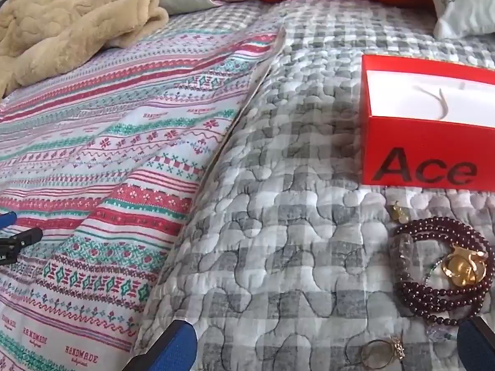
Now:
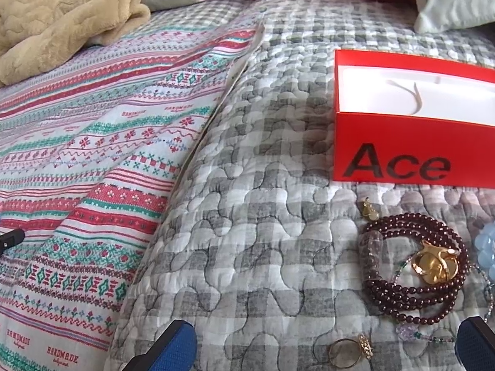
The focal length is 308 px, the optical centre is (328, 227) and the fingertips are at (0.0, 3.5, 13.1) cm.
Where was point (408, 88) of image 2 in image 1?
[433, 94]
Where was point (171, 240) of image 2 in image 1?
[198, 241]
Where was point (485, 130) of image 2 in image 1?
out of view
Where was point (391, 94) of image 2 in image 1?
[418, 99]
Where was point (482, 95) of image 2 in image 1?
out of view
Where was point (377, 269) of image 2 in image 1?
[408, 272]
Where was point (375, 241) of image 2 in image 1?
[406, 243]
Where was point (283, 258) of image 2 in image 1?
[315, 260]
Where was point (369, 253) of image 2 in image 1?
[400, 255]
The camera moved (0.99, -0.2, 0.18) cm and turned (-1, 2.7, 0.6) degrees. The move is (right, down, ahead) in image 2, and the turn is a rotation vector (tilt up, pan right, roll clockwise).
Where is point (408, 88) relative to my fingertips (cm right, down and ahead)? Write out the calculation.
Same point in image 1: (433, 94)
Lens distortion: too large to triangulate
Depth by eye ≈ 22.3 cm
Right of the camera ≈ 6.3 cm
Down from the camera ≈ -11.1 cm
Offset = (right, down, depth) - fingertips = (6.3, -11.1, 22.3) - (0.0, 3.5, 13.1) = (6.3, -14.6, 9.2) cm
Would the fingertips close on that exact spot? no
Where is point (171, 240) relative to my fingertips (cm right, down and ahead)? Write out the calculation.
Same point in image 1: (198, 241)
Lens distortion: too large to triangulate
Depth by eye ≈ 19.5 cm
Right of the camera ≈ -11.0 cm
Down from the camera ≈ 0.9 cm
Offset = (right, down, depth) - fingertips = (-11.0, 0.9, 19.5) - (0.0, 3.5, 13.1) = (-11.0, -2.6, 6.4) cm
Would the fingertips close on that exact spot? no
